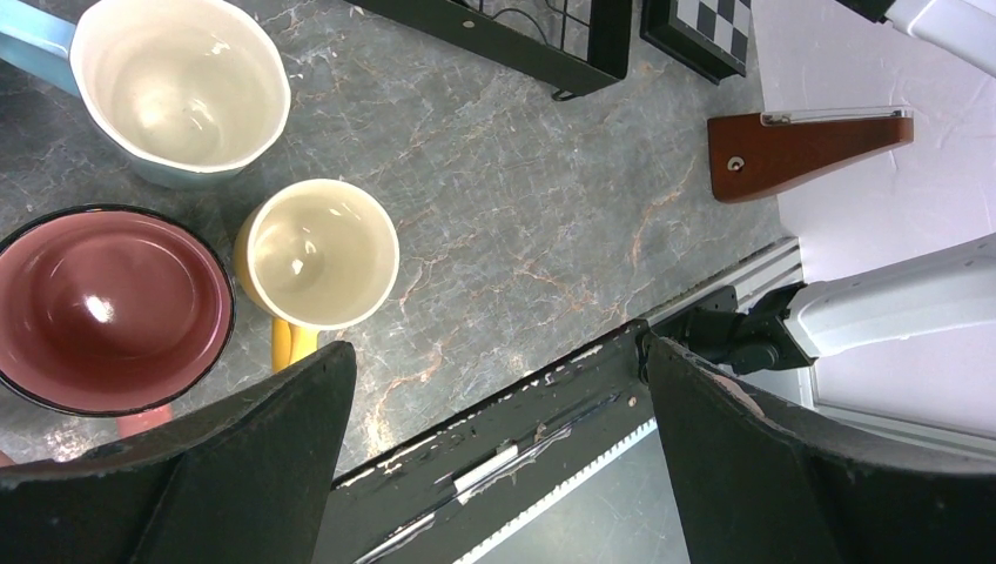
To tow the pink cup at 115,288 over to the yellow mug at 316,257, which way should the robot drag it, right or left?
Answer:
right
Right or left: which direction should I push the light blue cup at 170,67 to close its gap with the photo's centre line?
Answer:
right
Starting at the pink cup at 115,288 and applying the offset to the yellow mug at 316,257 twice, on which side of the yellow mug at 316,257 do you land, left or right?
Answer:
right
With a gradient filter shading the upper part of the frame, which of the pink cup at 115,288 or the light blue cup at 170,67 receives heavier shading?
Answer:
the light blue cup
